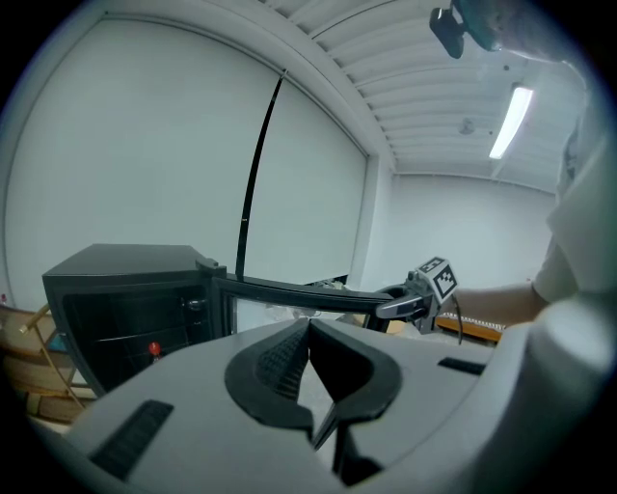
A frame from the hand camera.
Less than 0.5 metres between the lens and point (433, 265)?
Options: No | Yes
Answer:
Yes
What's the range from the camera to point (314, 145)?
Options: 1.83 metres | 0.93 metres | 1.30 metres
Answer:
1.30 metres
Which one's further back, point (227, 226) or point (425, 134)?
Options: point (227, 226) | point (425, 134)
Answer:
point (425, 134)
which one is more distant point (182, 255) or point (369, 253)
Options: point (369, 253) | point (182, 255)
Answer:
point (369, 253)
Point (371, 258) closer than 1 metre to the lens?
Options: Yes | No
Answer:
No
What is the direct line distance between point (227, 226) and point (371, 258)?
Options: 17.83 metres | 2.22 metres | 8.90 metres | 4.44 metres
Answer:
2.22 metres
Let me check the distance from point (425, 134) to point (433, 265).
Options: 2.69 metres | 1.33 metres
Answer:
2.69 metres
